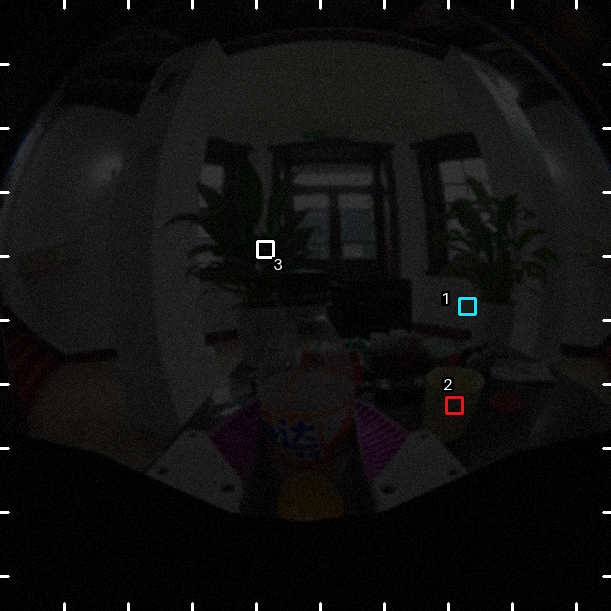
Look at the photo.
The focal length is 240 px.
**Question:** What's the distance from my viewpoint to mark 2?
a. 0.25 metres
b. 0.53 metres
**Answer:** a.

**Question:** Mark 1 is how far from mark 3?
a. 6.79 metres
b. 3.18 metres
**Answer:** b.

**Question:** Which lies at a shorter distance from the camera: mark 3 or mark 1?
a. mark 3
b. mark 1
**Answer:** a.

